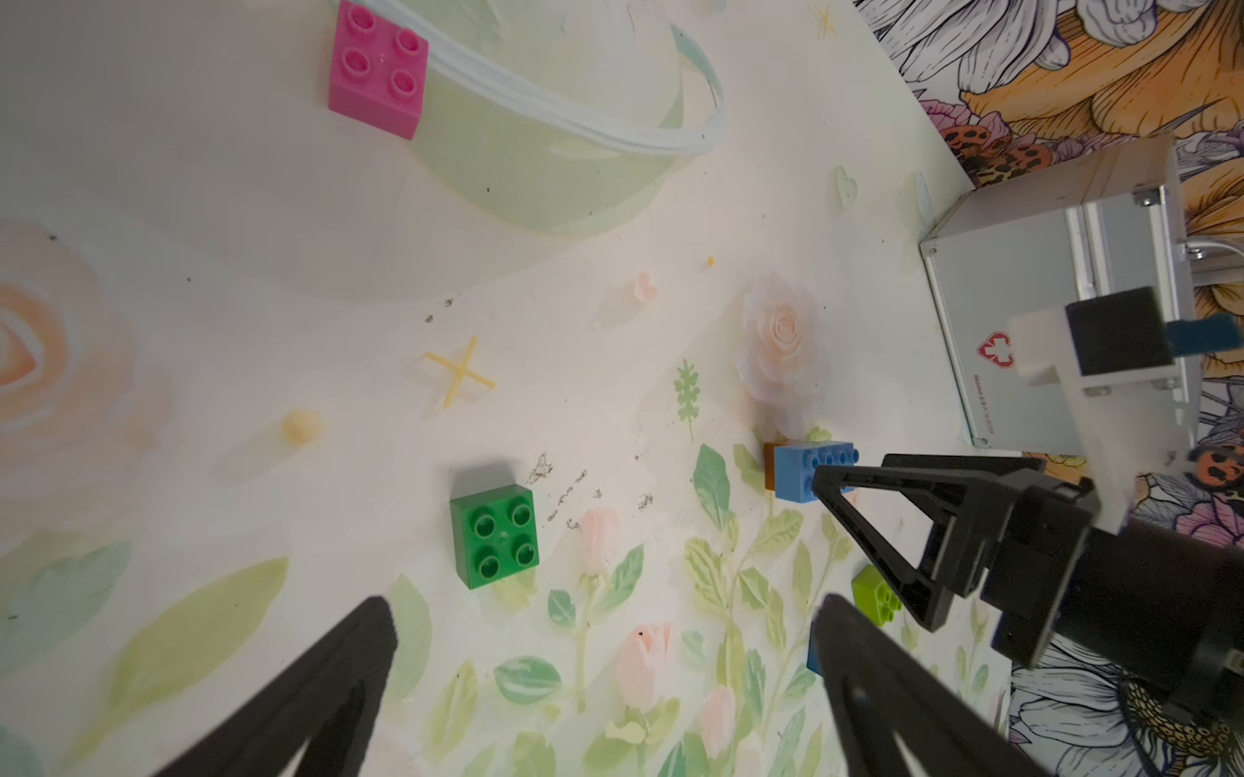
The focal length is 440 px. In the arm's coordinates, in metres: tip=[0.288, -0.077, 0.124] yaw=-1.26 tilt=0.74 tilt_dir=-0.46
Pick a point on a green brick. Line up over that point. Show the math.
Green brick: pixel (497, 535)
Where the gripper would land: (478, 514)
Gap right in the image ≈ 0.007 m
Gap up in the image ≈ -0.010 m
Image right, in the arm's axes = (cos(yaw), sin(yaw)) = (cos(-1.26), sin(-1.26)) = (0.306, -0.952)
Image up, in the arm's axes = (-sin(yaw), cos(yaw)) = (0.952, 0.306)
Move = gap right × image right + gap up × image up = 0.007 × (0.306, -0.952) + (-0.010) × (0.952, 0.306) = (-0.007, -0.010) m
Target = tip + move = (0.288, -0.077) + (-0.007, -0.010) = (0.281, -0.087) m
Distance to move = √((-0.007)² + (-0.010)²) = 0.012 m
Lined up to begin with (within 0.02 m)? 0.012 < 0.02, so yes
